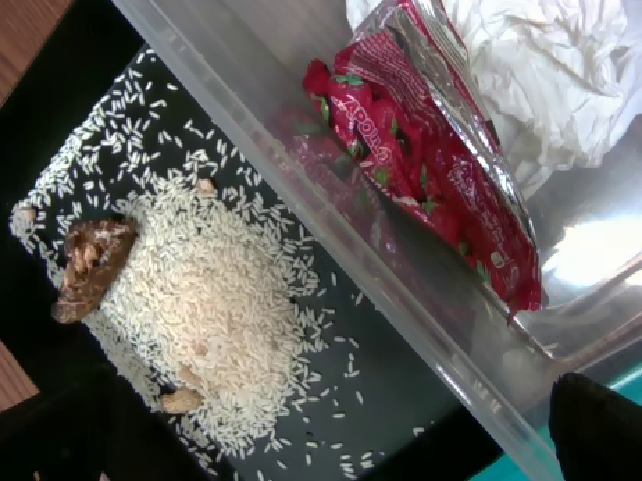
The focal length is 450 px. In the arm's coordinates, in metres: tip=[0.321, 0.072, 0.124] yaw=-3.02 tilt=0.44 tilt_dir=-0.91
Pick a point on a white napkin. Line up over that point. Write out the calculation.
White napkin: pixel (575, 45)
Spot straight below the gripper: (398, 282)
Gap right in the picture ≈ 0.066 m
Gap up in the picture ≈ 0.095 m
Picture right, in the arm's axes = (cos(yaw), sin(yaw)) = (cos(-3.02), sin(-3.02)) = (-0.993, -0.121)
Picture up, in the arm's axes = (-sin(yaw), cos(yaw)) = (0.121, -0.993)
Move = gap right × picture right + gap up × picture up = 0.066 × (-0.993, -0.121) + 0.095 × (0.121, -0.993) = (-0.054, -0.102) m
Target = tip + move = (0.321, 0.072) + (-0.054, -0.102) = (0.267, -0.030) m
Length of the move = √((-0.054)² + (-0.102)²) = 0.115 m
Lined up before the move (within 0.02 m)? 0.115 ≥ 0.02, so no
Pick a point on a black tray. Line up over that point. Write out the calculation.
Black tray: pixel (91, 49)
Spot straight below the gripper: (398, 282)
Gap right in the picture ≈ -0.152 m
Gap up in the picture ≈ 0.113 m
Picture right, in the arm's axes = (cos(yaw), sin(yaw)) = (cos(-3.02), sin(-3.02)) = (-0.993, -0.121)
Picture up, in the arm's axes = (-sin(yaw), cos(yaw)) = (0.121, -0.993)
Move = gap right × picture right + gap up × picture up = -0.152 × (-0.993, -0.121) + 0.113 × (0.121, -0.993) = (0.165, -0.094) m
Target = tip + move = (0.321, 0.072) + (0.165, -0.094) = (0.486, -0.022) m
Length of the move = √(0.165² + (-0.094)²) = 0.190 m
Lined up before the move (within 0.02 m)? 0.190 ≥ 0.02, so no
